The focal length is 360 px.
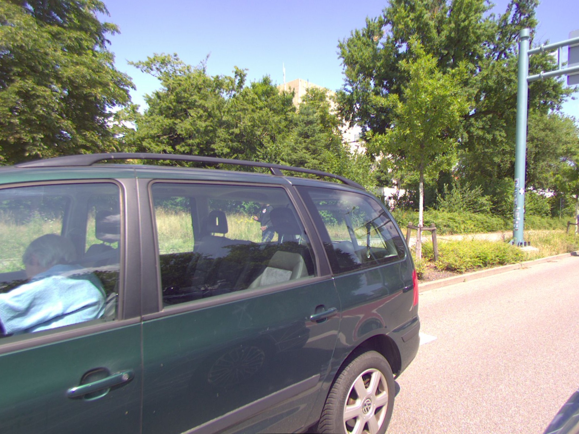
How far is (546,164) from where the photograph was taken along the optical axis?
31478 mm

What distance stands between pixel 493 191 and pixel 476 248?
66.2 ft

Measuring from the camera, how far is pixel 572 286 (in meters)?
7.38

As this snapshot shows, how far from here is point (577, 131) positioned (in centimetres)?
3707

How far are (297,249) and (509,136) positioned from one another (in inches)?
976

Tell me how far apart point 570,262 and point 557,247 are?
165 cm

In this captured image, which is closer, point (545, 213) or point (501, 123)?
point (501, 123)

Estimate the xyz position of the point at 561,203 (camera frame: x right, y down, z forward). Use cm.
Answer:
(2730, -128, 3536)

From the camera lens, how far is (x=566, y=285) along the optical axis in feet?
24.3

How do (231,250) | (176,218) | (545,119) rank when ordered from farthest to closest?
(545,119) → (231,250) → (176,218)

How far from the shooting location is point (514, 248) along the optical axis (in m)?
10.9

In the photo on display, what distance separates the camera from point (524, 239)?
13889 millimetres

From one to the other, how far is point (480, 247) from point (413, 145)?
3385 mm

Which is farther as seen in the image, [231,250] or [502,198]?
[502,198]

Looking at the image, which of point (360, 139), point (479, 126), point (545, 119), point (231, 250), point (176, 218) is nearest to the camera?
point (176, 218)

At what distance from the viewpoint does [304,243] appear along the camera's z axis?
3655 millimetres

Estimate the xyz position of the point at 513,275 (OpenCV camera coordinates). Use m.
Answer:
(5.52, 1.39, 8.75)

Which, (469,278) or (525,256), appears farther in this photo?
(525,256)

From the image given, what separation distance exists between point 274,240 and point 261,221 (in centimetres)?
177

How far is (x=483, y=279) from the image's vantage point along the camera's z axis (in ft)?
27.3

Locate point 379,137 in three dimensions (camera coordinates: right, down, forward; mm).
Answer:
(2135, -1824, 8495)

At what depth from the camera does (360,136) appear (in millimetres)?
9076

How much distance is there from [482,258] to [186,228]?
31.9 ft
